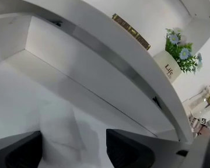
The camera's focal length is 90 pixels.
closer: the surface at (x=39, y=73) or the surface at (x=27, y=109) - The surface at (x=27, y=109).
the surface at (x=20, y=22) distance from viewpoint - 84 mm.
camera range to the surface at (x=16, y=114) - 72 mm.
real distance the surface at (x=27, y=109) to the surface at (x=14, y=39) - 130 mm.
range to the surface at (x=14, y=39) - 93 mm.
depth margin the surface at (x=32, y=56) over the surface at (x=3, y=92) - 72 mm.
